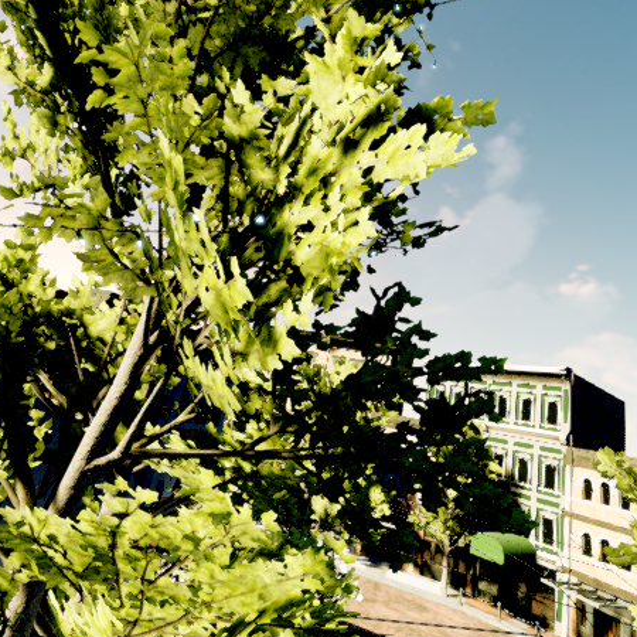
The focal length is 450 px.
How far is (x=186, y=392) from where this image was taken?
47.5 ft

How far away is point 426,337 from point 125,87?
9.27 ft

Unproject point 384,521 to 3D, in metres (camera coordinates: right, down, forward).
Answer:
(4.50, 13.97, 33.73)

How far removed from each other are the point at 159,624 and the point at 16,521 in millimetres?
1353

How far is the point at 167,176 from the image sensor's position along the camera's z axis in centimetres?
242

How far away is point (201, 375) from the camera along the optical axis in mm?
3119

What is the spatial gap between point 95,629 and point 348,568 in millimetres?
30288

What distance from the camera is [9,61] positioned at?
13.6 feet

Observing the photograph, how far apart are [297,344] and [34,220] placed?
2.18 m

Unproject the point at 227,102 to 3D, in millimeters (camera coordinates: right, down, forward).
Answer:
(-660, -1560, 3082)

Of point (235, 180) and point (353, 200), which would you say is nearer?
point (353, 200)

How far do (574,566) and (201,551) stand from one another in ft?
100

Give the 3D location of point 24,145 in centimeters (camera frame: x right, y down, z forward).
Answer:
(-563, -333, 809)

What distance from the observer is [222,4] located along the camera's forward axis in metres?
4.52

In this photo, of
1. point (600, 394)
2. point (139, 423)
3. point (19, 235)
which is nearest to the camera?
point (139, 423)

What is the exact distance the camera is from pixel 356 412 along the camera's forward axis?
1475 centimetres

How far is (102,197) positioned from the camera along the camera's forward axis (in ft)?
10.9

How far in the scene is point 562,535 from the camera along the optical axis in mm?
28079

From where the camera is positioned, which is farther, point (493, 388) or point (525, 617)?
point (493, 388)

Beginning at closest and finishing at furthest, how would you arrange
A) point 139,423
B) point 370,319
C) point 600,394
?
point 370,319 → point 139,423 → point 600,394

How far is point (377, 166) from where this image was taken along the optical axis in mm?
2771

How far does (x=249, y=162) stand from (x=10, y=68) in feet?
9.68
